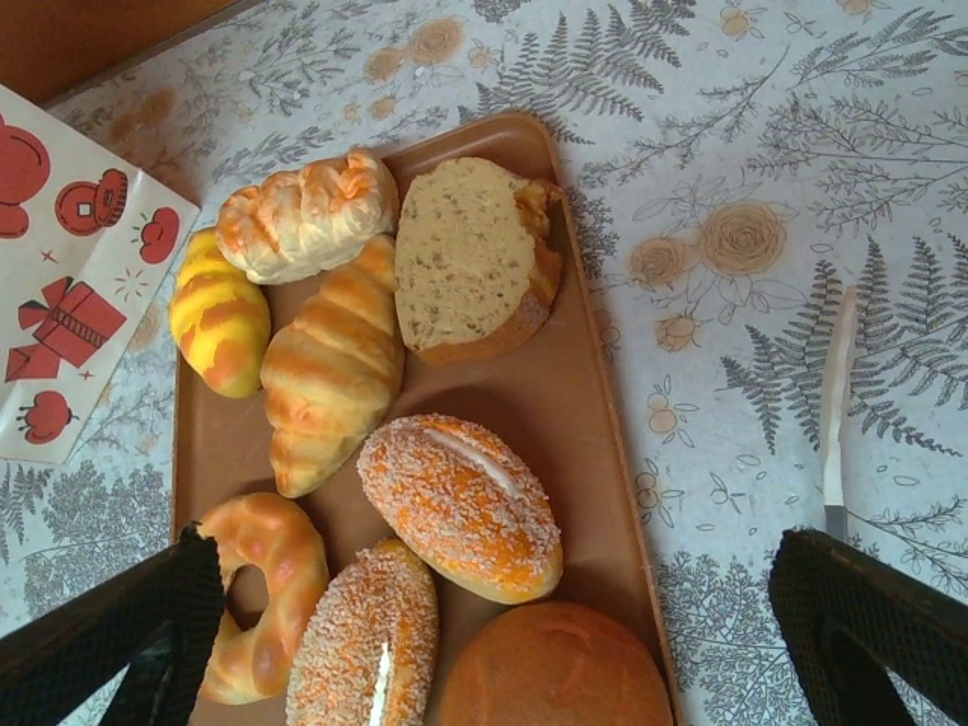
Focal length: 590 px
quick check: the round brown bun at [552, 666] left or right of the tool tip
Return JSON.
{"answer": "right"}
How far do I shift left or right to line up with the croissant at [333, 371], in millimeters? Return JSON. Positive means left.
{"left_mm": 78}
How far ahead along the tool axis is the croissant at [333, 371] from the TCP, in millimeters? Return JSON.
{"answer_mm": 188}
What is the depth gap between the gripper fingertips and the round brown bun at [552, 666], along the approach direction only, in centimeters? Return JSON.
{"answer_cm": 8}
